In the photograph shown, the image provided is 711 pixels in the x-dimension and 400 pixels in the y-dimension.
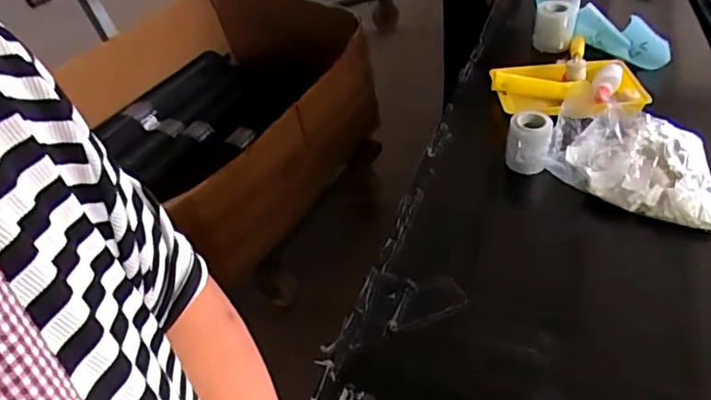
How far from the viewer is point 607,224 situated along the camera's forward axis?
694mm

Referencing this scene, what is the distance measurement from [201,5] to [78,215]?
6.996 ft

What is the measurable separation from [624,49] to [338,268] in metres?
1.050

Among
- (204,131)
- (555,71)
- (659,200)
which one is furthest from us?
(204,131)

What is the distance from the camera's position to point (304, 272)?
5.499 ft

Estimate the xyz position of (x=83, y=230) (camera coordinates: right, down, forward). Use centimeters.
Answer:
(-11.8, 1.3, 25.5)

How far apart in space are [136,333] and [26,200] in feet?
0.267

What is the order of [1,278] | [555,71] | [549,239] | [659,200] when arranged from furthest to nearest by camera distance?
[555,71] > [549,239] > [659,200] > [1,278]

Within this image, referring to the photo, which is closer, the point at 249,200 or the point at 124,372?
the point at 124,372

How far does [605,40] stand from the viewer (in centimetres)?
91.2

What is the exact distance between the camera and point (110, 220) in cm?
28.0

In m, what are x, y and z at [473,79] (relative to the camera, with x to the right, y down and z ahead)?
(0.185, -0.189, 0.887)

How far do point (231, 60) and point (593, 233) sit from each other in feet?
5.662

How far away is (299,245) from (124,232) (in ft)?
4.672

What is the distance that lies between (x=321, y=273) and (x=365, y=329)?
1122mm

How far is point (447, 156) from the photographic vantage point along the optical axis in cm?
76.1

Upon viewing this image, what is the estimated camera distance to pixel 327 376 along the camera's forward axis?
53.7 cm

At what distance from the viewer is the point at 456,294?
588mm

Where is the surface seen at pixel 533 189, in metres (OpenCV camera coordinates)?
(0.232, -0.013, 0.734)

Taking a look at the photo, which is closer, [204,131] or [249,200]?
[249,200]

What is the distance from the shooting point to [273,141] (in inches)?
54.63

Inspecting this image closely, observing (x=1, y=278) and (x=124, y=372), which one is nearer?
(x=1, y=278)

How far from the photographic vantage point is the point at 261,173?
1.419 meters
